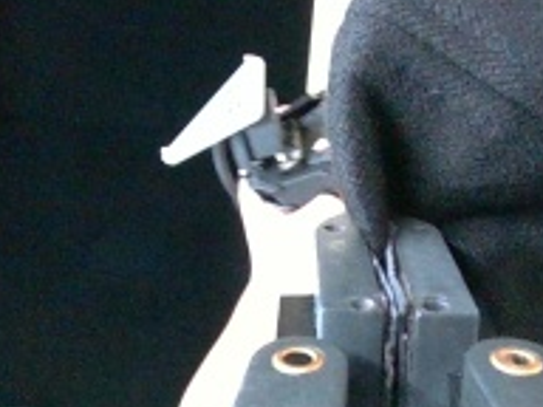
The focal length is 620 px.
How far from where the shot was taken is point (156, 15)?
4.141 ft

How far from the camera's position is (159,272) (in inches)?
54.31

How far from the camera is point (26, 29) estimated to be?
3.923ft

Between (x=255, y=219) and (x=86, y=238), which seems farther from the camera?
(x=86, y=238)

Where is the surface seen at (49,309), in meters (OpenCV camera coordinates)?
(-0.464, 0.224, 1.324)

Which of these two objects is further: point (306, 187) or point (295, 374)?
point (306, 187)

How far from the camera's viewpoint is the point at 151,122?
1.304 m

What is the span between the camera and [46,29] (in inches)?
47.54

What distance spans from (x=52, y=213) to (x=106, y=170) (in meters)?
0.136

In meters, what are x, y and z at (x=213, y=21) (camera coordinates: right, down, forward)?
(-0.117, -0.377, 1.298)

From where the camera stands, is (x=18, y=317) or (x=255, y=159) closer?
(x=255, y=159)

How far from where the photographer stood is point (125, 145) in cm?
129.9

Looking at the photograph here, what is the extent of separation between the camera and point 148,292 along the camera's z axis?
138.0 centimetres

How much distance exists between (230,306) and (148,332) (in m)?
0.193

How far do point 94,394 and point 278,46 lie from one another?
2.867 feet

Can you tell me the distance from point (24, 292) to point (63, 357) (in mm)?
172

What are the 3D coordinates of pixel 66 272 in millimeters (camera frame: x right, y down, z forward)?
(-426, 146, 1318)

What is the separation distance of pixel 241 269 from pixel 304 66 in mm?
482

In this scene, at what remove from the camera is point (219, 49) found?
1.312m

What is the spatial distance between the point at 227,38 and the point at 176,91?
0.156m

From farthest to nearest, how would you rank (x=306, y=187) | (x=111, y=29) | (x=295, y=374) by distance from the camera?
(x=111, y=29)
(x=306, y=187)
(x=295, y=374)

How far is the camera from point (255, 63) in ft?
1.404

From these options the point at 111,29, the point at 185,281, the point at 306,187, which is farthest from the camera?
the point at 185,281
